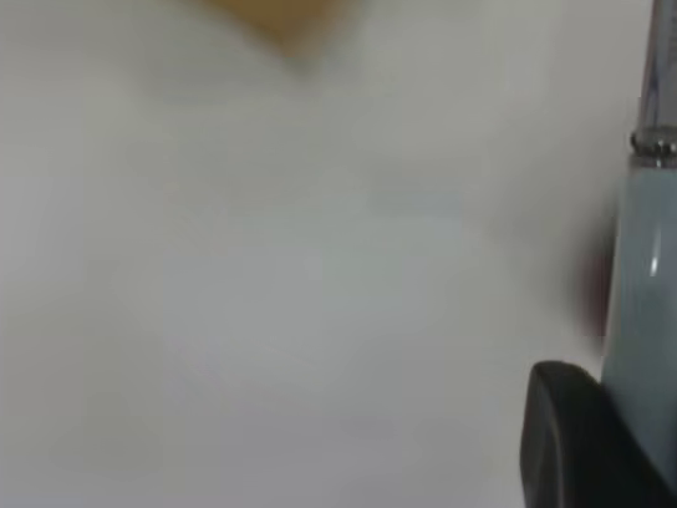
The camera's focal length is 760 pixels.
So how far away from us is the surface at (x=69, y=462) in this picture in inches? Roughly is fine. 12 in
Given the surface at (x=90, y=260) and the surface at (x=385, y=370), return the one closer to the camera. The surface at (x=90, y=260)
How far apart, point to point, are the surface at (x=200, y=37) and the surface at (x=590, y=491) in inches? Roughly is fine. 7 in
